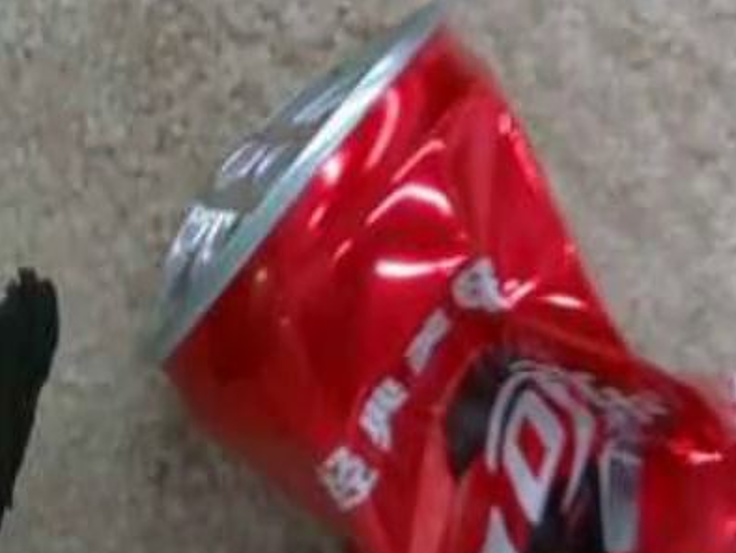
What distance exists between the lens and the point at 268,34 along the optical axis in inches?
6.31

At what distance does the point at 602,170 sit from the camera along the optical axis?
17.2 centimetres

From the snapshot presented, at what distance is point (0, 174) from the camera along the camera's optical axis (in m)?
0.141

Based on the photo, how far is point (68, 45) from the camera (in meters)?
0.150

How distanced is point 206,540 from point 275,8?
0.071 m

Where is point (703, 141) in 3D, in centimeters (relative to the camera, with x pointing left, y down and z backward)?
(-6.6, -2.0, -17.9)

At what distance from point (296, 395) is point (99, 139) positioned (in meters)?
0.063

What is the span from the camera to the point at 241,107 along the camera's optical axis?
6.12 inches

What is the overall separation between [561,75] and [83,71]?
0.088 meters

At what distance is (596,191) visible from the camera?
17.0 centimetres

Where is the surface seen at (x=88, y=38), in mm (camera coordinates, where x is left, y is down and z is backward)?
(46, -30, -151)

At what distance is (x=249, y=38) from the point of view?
0.159 meters

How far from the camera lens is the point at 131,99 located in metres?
0.150
